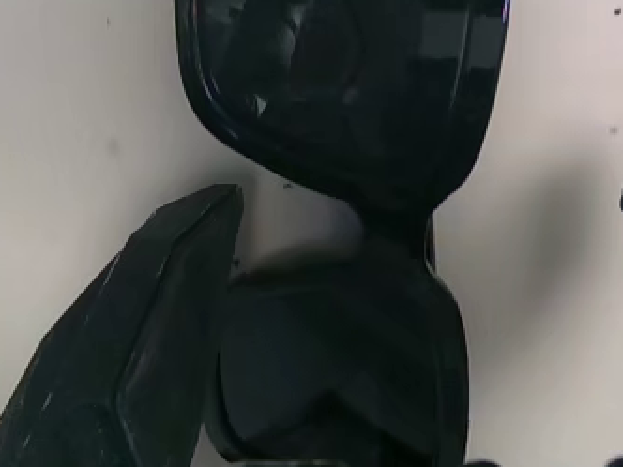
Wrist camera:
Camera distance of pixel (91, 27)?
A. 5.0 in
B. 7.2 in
A
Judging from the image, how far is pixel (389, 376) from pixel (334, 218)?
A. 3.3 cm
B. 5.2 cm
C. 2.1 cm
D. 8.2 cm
A
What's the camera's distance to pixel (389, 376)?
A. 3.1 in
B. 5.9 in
B
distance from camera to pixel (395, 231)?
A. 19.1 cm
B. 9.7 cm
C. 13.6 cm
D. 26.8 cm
C
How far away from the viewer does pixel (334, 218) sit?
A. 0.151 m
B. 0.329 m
A
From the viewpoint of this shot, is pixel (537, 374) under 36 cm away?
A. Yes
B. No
A
